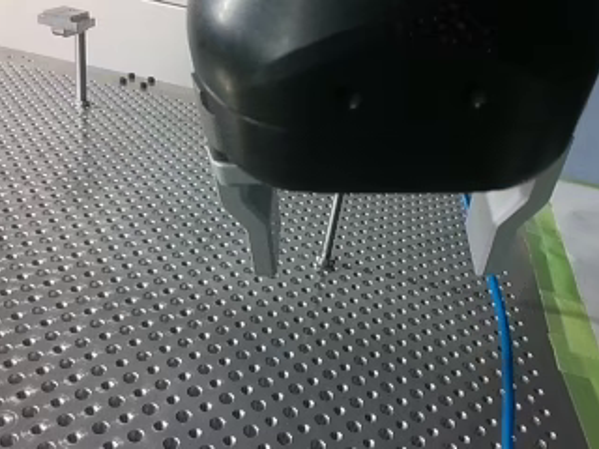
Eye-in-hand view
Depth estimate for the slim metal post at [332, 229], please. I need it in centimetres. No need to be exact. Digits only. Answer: 48
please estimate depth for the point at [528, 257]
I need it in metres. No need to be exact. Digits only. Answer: 0.57
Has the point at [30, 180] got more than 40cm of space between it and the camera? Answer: Yes.
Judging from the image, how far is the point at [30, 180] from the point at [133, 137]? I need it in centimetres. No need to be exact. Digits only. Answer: 15
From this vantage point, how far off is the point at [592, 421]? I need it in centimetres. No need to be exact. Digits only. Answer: 38
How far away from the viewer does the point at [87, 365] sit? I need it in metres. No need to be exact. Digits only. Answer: 0.36
